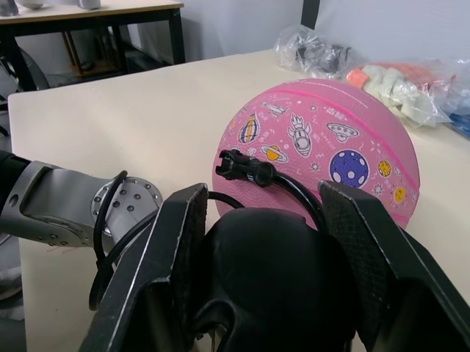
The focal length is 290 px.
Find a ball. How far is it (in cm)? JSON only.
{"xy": [319, 128], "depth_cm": 19.4}
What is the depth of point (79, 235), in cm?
23.1
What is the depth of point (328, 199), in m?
0.090
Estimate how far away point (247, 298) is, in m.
0.061
